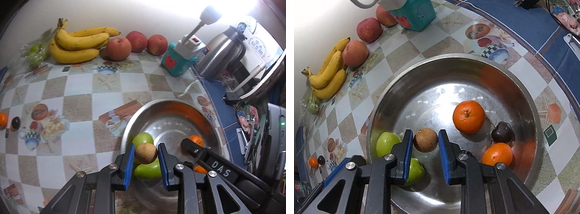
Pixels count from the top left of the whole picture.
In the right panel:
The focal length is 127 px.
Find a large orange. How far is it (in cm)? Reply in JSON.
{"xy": [468, 116], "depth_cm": 12.9}
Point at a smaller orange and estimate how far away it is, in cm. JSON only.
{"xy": [496, 154], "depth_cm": 10.6}
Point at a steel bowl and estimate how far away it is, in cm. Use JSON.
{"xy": [445, 56], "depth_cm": 16.4}
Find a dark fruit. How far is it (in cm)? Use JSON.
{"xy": [502, 132], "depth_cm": 12.1}
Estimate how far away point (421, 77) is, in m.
0.186
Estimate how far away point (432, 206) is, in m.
0.129
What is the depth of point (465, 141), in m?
0.153
